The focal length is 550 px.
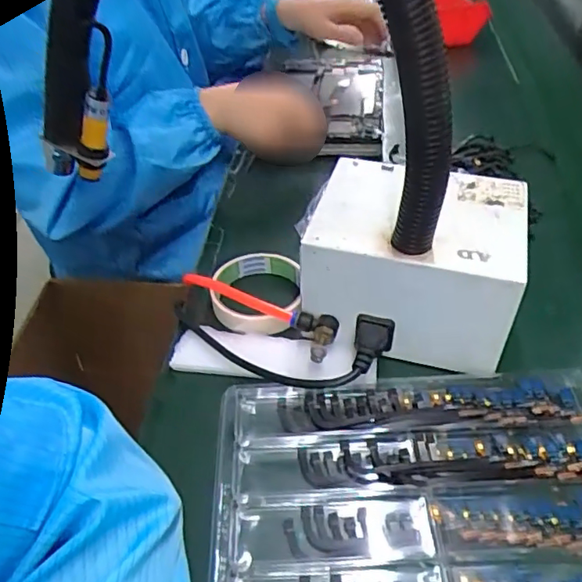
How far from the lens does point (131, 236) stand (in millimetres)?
732

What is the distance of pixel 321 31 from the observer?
2.509 feet

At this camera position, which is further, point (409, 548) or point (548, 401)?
point (548, 401)

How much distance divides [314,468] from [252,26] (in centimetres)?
67.1

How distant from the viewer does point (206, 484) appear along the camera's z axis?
0.855 m

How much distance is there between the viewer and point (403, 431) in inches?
15.14

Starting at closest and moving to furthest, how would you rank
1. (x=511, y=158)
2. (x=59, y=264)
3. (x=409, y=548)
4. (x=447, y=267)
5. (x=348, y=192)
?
(x=409, y=548), (x=447, y=267), (x=348, y=192), (x=511, y=158), (x=59, y=264)

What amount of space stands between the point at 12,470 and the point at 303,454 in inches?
7.49

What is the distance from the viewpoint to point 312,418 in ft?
1.350

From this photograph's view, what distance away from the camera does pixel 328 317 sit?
439 millimetres

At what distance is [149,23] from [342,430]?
1.826 feet

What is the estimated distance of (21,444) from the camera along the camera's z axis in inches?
10.52

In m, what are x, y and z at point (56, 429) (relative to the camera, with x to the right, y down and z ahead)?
(-0.126, 0.074, 0.297)

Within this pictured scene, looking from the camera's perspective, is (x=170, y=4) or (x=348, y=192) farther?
(x=170, y=4)

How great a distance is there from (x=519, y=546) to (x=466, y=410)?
0.093 metres

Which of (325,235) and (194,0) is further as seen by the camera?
(194,0)

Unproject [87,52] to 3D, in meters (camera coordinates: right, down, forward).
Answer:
(-0.140, -0.164, 0.378)

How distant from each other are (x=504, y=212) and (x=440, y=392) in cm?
14.5

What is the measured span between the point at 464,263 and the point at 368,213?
8.3cm

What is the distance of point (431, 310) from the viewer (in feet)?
1.326

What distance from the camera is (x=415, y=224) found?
1.251ft

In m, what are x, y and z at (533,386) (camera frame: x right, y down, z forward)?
(0.178, 0.070, 0.406)

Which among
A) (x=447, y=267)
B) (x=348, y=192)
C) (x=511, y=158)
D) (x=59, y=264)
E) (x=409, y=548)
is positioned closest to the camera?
(x=409, y=548)
